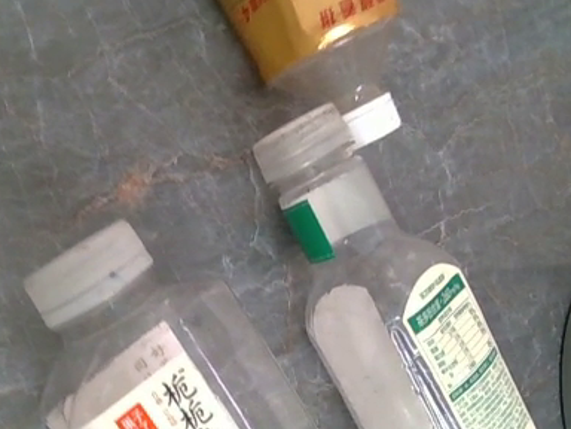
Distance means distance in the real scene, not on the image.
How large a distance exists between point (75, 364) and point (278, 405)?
103 mm

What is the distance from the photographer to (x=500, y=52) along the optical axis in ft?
1.428

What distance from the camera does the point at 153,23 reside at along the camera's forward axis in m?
0.254

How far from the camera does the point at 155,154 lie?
240 mm

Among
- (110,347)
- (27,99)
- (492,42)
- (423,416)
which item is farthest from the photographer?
(492,42)

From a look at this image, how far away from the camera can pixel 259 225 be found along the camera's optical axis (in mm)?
267

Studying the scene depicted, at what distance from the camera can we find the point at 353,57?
9.92 inches

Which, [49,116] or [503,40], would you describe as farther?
[503,40]

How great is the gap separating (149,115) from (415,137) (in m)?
0.173

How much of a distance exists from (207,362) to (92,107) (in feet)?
0.365

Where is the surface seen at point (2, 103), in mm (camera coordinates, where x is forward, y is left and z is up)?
(204, 101, 40)

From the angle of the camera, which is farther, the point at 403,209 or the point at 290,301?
the point at 403,209

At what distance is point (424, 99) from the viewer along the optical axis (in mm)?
368

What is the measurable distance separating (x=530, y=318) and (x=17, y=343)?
1.064 ft

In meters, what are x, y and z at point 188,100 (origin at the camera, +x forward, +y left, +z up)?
(0.257, 0.043, 0.049)

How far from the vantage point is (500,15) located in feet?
1.466

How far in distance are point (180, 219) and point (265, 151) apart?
45 millimetres

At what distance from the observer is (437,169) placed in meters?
0.363

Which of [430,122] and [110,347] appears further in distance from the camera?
[430,122]

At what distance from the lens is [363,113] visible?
261 millimetres

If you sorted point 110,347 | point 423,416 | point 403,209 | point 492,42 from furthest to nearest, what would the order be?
point 492,42
point 403,209
point 423,416
point 110,347

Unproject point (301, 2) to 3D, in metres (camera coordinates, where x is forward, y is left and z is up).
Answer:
(0.239, -0.005, 0.082)

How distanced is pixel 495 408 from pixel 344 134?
0.418 feet
